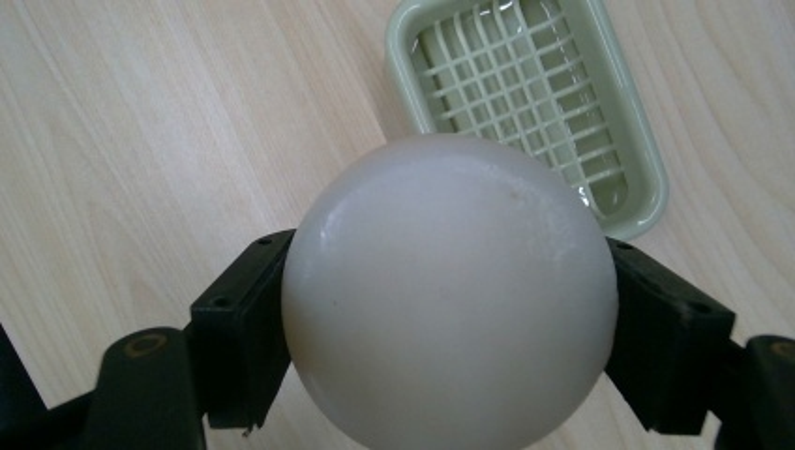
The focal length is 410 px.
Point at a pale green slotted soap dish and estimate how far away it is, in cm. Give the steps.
Position in the image: (509, 70)
Edges: (413, 120), (645, 120)
Size in the image = 645 − 413 = 232 px
True size ≈ 8.8 cm
Distance = focal length × true size ÷ size in the image = 410 × 8.8 ÷ 232 = 15.6 cm
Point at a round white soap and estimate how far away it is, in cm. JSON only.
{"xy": [450, 295], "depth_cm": 7.2}
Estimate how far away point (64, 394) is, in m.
0.200
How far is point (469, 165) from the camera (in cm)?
7.2
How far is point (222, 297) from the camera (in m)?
0.069
